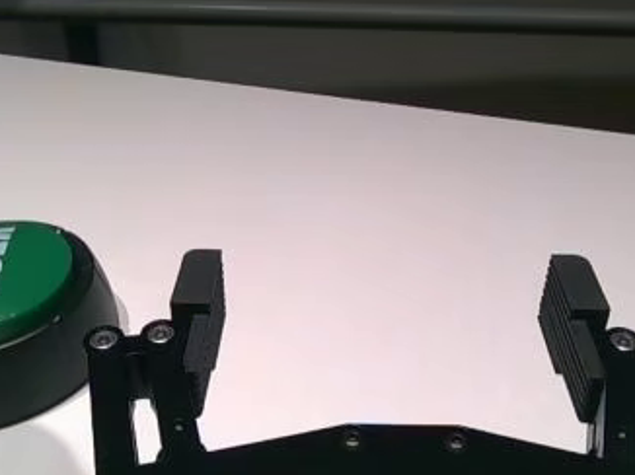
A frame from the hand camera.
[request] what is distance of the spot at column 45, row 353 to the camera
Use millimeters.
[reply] 256
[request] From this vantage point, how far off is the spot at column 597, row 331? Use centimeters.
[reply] 15.5
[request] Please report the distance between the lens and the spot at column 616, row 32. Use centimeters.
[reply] 68.1
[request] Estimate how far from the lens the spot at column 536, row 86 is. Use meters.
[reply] 0.903
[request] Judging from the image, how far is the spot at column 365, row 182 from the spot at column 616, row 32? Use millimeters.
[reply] 414
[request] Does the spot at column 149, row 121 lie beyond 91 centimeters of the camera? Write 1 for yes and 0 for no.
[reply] 0
